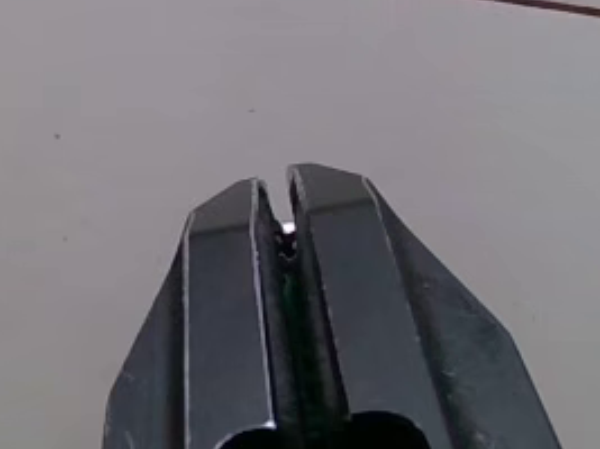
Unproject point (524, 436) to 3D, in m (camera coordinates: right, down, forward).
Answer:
(0.015, 0.014, 0.063)

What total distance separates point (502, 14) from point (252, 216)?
0.266 ft

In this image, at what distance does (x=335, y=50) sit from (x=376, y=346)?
0.084m

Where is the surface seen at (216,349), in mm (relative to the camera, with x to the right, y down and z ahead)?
(-7, 10, 68)

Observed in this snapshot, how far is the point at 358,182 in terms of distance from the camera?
0.083m

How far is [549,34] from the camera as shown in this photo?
143mm

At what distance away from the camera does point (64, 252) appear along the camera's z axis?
0.122 m

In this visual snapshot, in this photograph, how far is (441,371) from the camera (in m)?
0.066

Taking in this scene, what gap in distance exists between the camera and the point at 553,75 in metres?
0.139

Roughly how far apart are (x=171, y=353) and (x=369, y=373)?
0.050ft

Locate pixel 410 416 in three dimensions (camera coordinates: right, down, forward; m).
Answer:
(0.007, 0.013, 0.063)

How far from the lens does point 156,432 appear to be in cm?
6.3

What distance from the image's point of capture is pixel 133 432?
0.064m

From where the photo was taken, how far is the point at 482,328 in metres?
0.070

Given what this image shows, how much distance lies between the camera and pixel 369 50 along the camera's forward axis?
0.142 m
